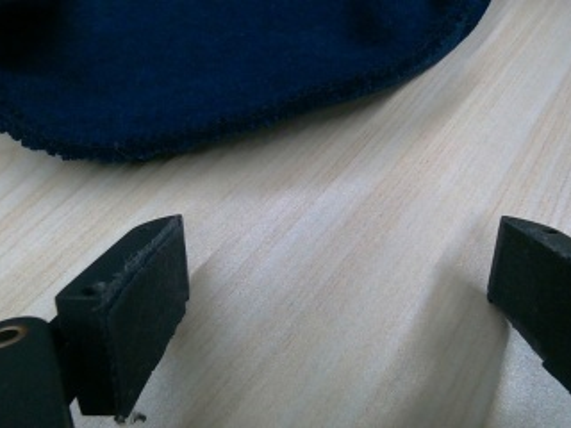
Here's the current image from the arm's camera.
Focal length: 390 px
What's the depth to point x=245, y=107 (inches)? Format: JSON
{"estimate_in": 4.7}

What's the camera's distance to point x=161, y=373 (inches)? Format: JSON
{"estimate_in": 3.8}

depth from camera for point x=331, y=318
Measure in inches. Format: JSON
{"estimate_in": 4.0}

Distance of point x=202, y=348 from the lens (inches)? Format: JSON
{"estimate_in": 3.9}

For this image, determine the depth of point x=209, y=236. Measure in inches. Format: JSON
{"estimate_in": 4.4}

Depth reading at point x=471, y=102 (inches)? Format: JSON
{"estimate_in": 5.3}

